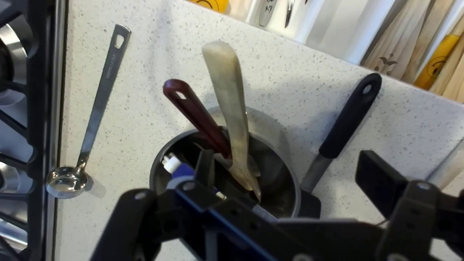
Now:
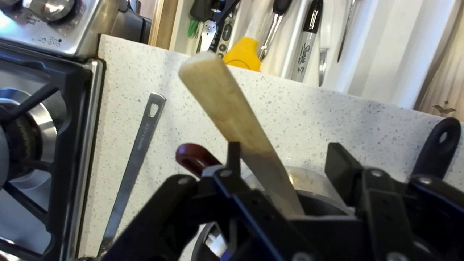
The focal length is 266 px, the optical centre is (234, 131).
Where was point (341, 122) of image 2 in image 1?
[288, 68]
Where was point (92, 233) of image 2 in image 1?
[70, 148]
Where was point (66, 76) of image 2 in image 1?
[28, 1]
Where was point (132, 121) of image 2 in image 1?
[100, 50]
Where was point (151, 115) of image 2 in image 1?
[117, 46]
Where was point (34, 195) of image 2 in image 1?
[12, 111]
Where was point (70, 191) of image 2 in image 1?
[46, 111]
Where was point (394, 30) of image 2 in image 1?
out of view
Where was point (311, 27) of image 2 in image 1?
out of view
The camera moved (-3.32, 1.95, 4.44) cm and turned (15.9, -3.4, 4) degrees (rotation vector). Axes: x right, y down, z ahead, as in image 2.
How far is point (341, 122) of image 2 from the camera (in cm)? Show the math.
Same point in image 1: (288, 68)
Lens distortion: small
With the camera's turn undone = (288, 68) rotated by (-15.9, 3.4, -4) degrees = (301, 139)
Shift in x = 301 - 341 = -40 px
Pixels from centre = 301 - 234 = 67 px
Depth = (focal length × move right - pixels from centre × move ahead) / shift = (266 × (-3.32) - 67 × 4.44) / (-40) = (-883.12 - 297.48) / (-40) = -1180.6 / (-40) = 29.5 cm
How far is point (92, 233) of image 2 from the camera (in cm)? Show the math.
Same point in image 1: (70, 148)
Lens distortion: small
With the camera's turn undone = (70, 148) rotated by (-15.9, 3.4, -4) degrees = (86, 235)
Shift in x = 86 - 92 = -6 px, too small to triangulate
Depth ≈ 38.8 cm
